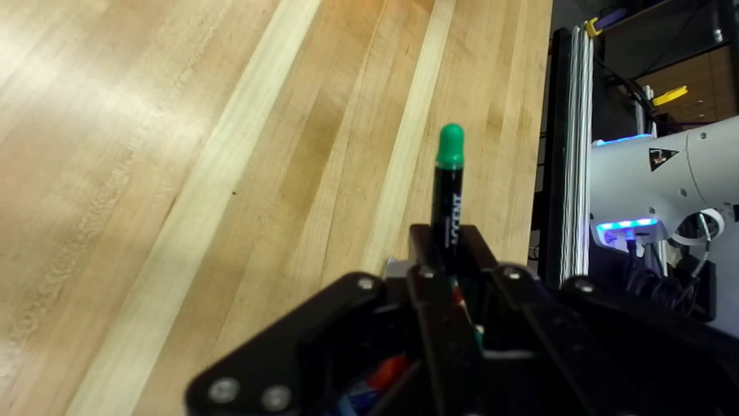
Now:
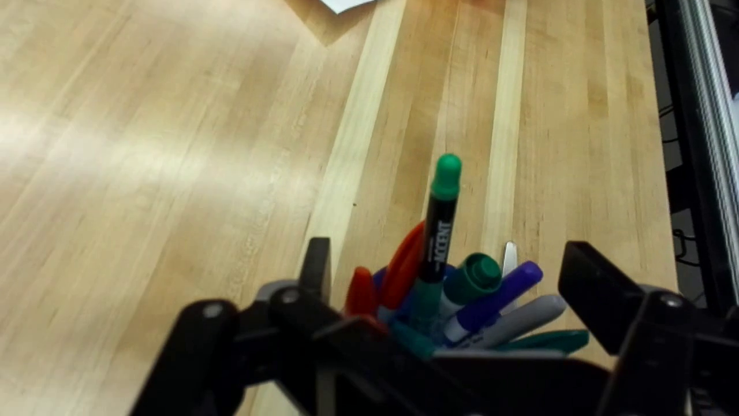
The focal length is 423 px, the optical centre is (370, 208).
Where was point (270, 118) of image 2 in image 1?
[142, 63]
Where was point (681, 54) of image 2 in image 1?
[562, 94]
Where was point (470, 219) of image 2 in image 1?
[358, 227]
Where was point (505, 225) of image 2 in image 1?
[390, 238]
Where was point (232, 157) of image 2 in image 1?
[78, 104]
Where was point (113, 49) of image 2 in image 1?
out of view
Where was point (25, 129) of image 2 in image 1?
out of view
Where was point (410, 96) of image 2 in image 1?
[320, 77]
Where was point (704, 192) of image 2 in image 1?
[552, 222]
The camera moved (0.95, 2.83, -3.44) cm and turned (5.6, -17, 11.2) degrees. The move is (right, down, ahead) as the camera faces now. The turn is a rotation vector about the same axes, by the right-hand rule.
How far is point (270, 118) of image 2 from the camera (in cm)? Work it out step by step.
Same point in image 1: (142, 63)
Lens distortion: small
Without the rotation = (142, 63) rotated by (-5.6, 17, -11.2) degrees = (272, 150)
Shift in y = 150 - 118 = 32 px
Pixels from centre = 150 - 208 = -58 px
Depth = (focal length * move down - pixels from centre * move ahead) / shift = (423 * 2.83 - (-58) * (-3.44)) / 32 = (1197.09 - 199.52) / 32 = 997.57 / 32 = 31.2 cm
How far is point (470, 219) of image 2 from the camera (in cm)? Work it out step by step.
Same point in image 1: (358, 227)
Lens distortion: small
Without the rotation = (358, 227) rotated by (-5.6, 17, -11.2) degrees = (494, 260)
Shift in y = 260 - 219 = 41 px
Pixels from centre = 260 - 208 = 52 px
Depth = (focal length * move down - pixels from centre * move ahead) / shift = (423 * 2.83 - 52 * (-3.44)) / 41 = (1197.09 - (-178.88)) / 41 = 1375.97 / 41 = 33.6 cm
